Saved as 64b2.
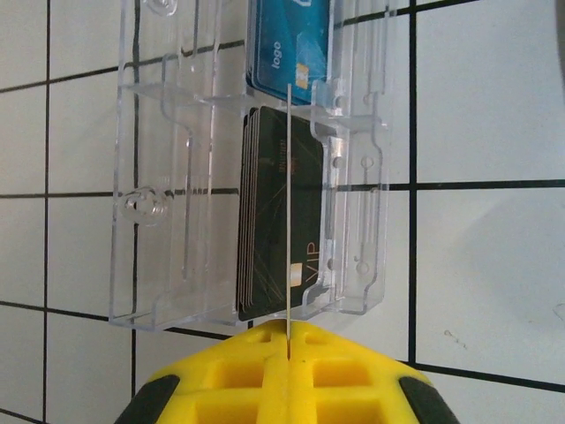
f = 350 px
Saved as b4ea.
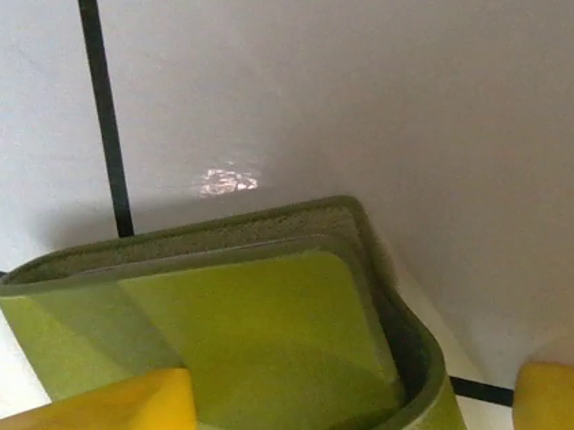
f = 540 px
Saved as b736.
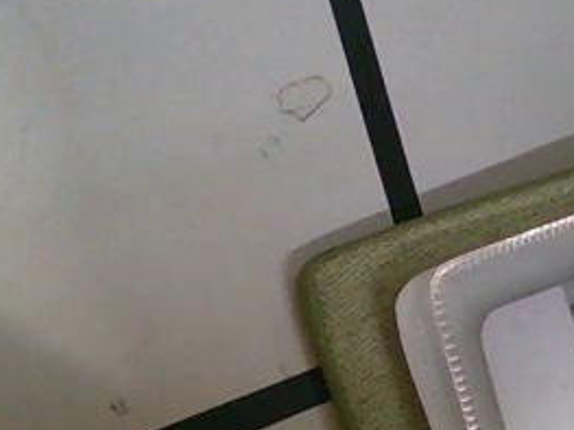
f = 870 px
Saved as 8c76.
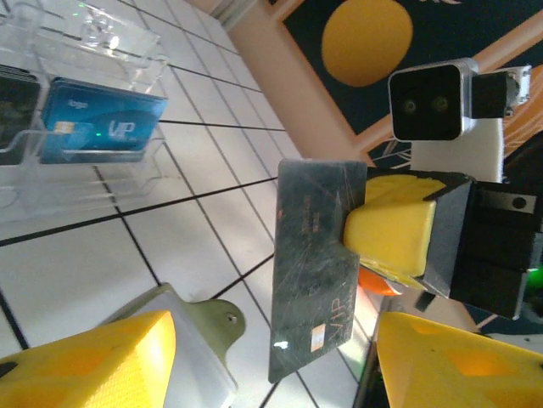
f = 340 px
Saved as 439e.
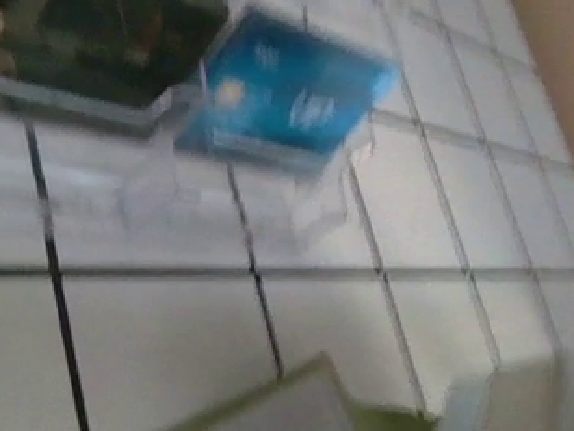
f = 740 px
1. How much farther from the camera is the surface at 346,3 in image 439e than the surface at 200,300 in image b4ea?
39.3 centimetres
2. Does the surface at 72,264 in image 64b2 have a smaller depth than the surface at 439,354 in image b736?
no
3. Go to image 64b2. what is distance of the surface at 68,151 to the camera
approx. 29.4 centimetres
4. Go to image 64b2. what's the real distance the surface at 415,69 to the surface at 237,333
approx. 19.6 centimetres
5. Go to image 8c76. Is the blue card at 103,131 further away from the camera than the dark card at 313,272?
yes
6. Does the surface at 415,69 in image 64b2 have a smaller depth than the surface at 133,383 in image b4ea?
no
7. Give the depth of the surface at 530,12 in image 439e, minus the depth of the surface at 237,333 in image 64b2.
58.1 centimetres
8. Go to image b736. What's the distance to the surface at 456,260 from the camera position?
approx. 9.3 centimetres
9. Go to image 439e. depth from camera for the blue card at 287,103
approx. 27.7 centimetres
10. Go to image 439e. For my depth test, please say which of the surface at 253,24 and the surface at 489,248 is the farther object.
the surface at 489,248
